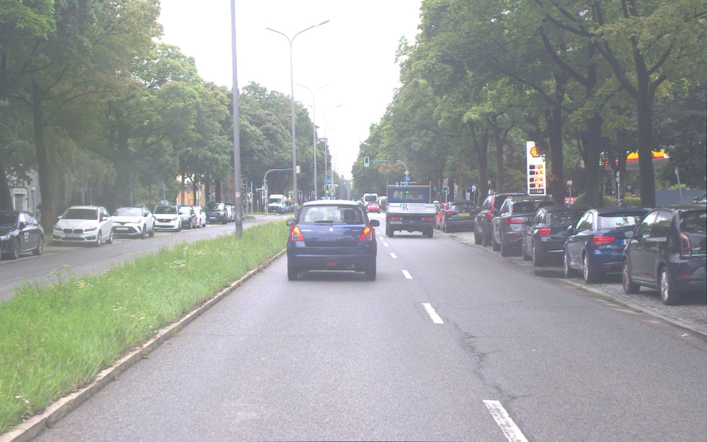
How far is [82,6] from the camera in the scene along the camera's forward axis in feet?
127

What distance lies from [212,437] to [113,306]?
6139 millimetres

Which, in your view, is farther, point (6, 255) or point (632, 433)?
point (6, 255)

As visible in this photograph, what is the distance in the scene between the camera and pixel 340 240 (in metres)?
22.6

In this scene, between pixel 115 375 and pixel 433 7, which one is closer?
pixel 115 375

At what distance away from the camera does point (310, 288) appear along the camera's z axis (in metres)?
22.0

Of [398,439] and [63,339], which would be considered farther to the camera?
[63,339]

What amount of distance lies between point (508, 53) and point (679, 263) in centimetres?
2097

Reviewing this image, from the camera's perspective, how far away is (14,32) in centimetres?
3820

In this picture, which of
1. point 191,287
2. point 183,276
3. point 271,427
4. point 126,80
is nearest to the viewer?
point 271,427

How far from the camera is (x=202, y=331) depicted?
47.5ft

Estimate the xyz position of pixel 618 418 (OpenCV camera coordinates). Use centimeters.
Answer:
(191, 144, 904)

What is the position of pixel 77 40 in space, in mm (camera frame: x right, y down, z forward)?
(-9083, -5805, 41910)

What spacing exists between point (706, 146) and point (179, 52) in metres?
33.0

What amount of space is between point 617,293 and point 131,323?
449 inches

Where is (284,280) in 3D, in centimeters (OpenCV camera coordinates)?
(-125, 119, 2359)

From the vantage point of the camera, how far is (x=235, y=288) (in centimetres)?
2001

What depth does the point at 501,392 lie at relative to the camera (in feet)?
33.3

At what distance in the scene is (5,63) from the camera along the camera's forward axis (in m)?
41.8

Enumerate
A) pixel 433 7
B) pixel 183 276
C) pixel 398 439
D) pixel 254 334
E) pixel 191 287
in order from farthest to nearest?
pixel 433 7, pixel 183 276, pixel 191 287, pixel 254 334, pixel 398 439

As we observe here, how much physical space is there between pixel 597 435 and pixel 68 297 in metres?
7.42

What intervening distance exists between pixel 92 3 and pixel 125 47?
9765 mm

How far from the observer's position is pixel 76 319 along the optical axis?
468 inches
